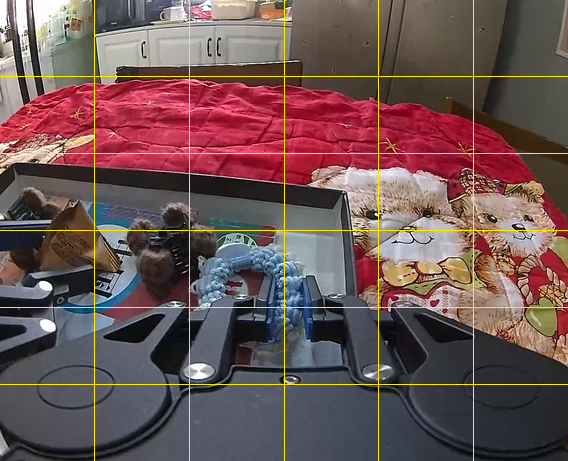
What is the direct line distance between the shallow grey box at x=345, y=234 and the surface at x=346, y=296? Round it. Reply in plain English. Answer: The direct distance between the shallow grey box at x=345, y=234 and the surface at x=346, y=296 works out to 8 cm.
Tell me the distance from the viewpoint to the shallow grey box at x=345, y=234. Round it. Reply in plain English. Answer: From the viewpoint of this photo, the shallow grey box at x=345, y=234 is 18 cm away.
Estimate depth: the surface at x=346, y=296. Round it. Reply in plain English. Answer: The surface at x=346, y=296 is at a depth of 10 cm.
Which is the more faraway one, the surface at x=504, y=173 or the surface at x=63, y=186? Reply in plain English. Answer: Checking the surface at x=504, y=173 against the surface at x=63, y=186, the farther from the camera turns out to be the surface at x=504, y=173.
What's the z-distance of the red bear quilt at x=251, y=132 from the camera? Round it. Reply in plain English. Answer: The camera sees the red bear quilt at x=251, y=132 at a depth of 34 cm.
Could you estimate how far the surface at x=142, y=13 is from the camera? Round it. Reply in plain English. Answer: The surface at x=142, y=13 sits 134 cm from the camera.
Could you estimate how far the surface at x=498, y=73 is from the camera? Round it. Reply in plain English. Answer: The depth at the surface at x=498, y=73 is 99 cm.
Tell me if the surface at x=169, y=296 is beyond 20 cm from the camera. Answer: No
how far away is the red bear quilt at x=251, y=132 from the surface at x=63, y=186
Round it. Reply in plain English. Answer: Going straight from the surface at x=63, y=186 to the red bear quilt at x=251, y=132 covers 21 cm.
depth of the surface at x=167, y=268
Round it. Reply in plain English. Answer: The photo places the surface at x=167, y=268 at a depth of 16 cm.
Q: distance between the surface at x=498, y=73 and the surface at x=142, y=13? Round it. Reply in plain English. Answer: The straight-line distance between the surface at x=498, y=73 and the surface at x=142, y=13 is 197 cm.
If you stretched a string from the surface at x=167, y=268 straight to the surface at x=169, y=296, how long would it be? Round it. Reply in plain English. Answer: Straight-line distance, the surface at x=167, y=268 to the surface at x=169, y=296: 2 cm.
